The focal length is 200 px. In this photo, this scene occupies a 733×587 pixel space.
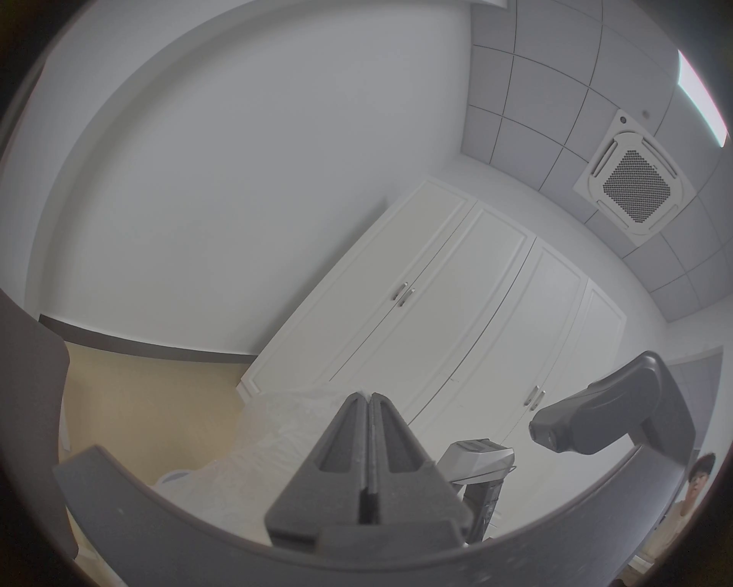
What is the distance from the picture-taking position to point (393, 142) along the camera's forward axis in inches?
39.81

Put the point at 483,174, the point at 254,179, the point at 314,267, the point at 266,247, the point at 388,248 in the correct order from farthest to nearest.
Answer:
1. the point at 483,174
2. the point at 314,267
3. the point at 388,248
4. the point at 266,247
5. the point at 254,179

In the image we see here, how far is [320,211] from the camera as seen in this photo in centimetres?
99.2

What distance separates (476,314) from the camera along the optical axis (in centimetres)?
82.6

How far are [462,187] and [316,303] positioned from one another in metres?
1.713

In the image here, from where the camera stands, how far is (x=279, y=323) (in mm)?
1329

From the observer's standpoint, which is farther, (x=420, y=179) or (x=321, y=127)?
(x=420, y=179)

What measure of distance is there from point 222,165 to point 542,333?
1.468m

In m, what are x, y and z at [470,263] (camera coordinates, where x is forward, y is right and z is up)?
(0.898, 0.522, 0.155)

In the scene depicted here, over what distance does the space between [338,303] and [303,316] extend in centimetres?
20.4

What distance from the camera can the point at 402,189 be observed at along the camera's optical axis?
141.0 cm

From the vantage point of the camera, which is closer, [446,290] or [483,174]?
[446,290]

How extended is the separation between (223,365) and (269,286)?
0.634 metres

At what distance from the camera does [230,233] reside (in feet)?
2.271

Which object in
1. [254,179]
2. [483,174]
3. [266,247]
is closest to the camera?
[254,179]

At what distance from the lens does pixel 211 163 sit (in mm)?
470

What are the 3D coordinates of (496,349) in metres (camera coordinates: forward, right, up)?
(0.760, 0.582, -0.242)

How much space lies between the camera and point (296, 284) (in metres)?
1.226

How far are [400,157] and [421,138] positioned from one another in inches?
10.61

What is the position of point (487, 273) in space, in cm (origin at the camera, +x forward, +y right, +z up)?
(86.4, 59.3, 10.2)

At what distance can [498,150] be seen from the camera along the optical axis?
145.3 centimetres

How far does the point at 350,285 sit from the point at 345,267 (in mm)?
107

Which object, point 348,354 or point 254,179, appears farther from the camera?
point 348,354
